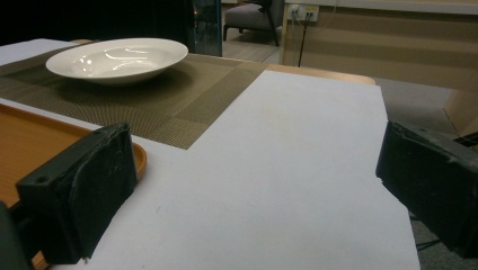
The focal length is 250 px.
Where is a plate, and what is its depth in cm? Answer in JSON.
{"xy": [118, 62], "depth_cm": 44.7}
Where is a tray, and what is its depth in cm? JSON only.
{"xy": [37, 136], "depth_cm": 25.8}
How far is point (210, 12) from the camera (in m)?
1.816
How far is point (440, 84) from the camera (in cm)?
130.3
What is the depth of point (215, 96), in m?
0.355
